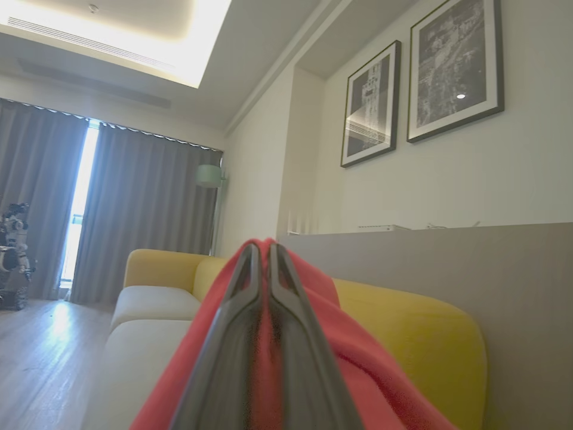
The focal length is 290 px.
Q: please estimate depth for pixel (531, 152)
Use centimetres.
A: 102 centimetres
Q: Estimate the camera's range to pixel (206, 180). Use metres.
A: 3.23 metres
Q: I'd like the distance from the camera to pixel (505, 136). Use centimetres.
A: 111 centimetres
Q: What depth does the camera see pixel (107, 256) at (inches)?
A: 124 inches
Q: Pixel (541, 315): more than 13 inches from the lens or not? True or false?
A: true
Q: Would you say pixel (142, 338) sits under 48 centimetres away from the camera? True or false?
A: false
